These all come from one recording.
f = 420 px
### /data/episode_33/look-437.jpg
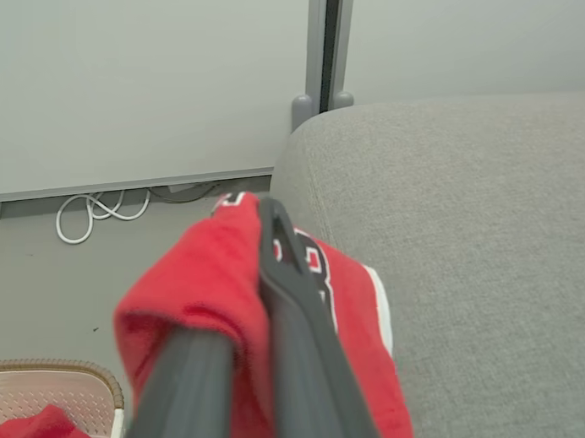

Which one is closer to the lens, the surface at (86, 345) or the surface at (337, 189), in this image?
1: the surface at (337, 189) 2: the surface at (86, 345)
1
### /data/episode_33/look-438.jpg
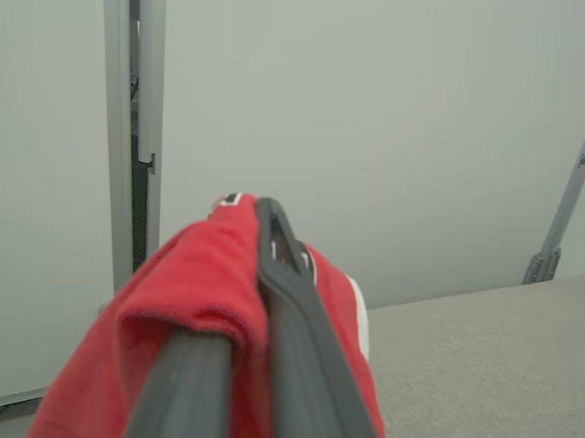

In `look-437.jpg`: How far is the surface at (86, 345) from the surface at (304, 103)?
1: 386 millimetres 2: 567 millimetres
2
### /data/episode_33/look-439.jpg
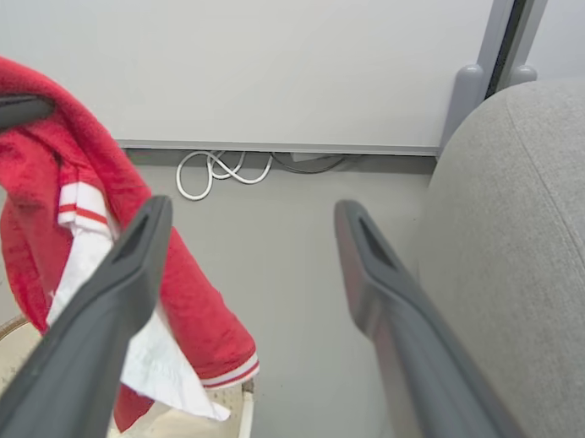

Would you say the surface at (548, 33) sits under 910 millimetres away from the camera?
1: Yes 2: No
1
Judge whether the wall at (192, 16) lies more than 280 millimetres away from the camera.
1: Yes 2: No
1
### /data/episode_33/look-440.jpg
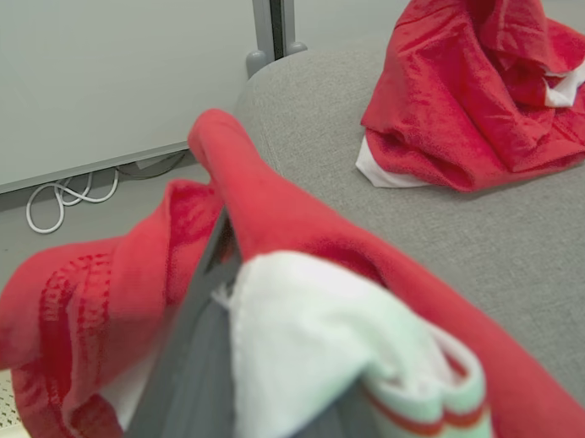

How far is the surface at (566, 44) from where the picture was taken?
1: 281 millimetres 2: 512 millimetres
1
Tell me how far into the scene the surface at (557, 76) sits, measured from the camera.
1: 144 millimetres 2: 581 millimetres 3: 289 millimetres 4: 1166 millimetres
3
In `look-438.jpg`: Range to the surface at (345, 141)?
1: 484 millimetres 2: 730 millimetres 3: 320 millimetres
2
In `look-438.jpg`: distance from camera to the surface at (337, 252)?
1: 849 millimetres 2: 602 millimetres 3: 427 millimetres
1
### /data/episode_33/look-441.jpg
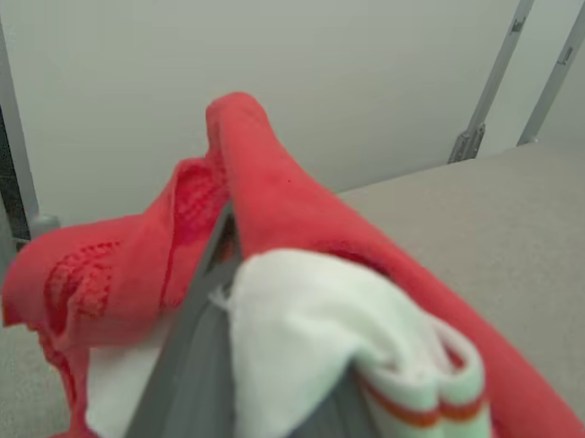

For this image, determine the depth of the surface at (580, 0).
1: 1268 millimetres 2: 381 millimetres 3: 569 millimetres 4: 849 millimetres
4
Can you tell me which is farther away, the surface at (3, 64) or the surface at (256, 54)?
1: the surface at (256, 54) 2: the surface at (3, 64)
1
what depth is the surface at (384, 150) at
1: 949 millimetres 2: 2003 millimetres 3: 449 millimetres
1
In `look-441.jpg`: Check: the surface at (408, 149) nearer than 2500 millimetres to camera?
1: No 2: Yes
2
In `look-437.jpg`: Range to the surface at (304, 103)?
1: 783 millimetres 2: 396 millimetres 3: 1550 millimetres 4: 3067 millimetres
1
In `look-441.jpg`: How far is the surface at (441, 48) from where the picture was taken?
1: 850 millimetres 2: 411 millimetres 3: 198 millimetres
1
